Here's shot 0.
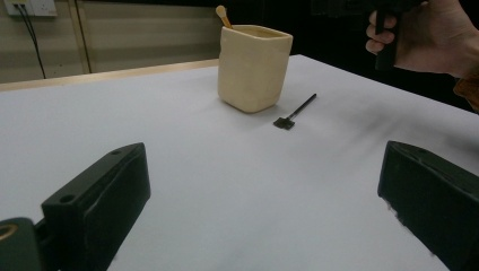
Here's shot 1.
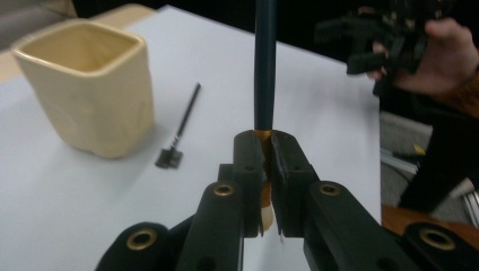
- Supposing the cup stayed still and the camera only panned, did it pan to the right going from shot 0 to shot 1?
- Yes
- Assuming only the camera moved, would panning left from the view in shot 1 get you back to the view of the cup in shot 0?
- Yes
